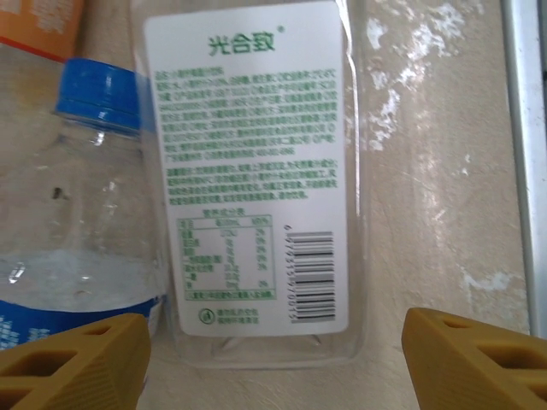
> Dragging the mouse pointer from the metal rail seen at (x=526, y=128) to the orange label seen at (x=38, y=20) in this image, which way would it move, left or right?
left
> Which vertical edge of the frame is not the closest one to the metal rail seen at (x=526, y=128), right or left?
left
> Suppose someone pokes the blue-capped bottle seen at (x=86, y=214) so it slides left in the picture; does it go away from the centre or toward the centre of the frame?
away from the centre
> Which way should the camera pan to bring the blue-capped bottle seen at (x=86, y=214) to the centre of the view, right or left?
left
